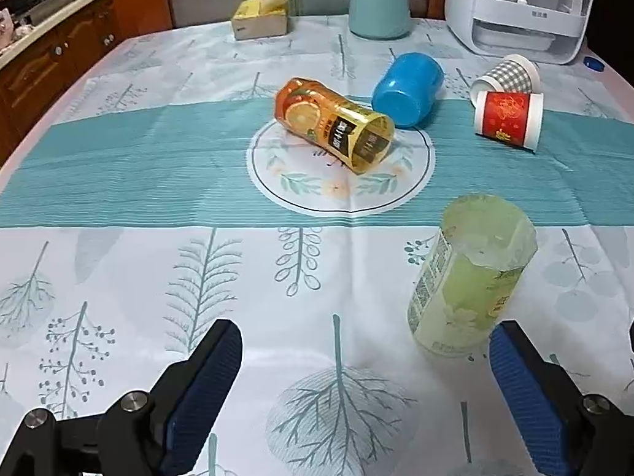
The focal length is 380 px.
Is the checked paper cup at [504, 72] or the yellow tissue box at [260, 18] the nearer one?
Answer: The checked paper cup
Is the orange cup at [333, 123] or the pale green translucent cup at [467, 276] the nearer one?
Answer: The pale green translucent cup
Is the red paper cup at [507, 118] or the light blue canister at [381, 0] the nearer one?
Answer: The red paper cup
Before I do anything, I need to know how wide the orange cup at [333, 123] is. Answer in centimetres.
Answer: Around 5.9 cm
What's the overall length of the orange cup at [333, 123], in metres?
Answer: Around 0.135 m
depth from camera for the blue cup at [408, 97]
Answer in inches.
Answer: Around 15.5 in
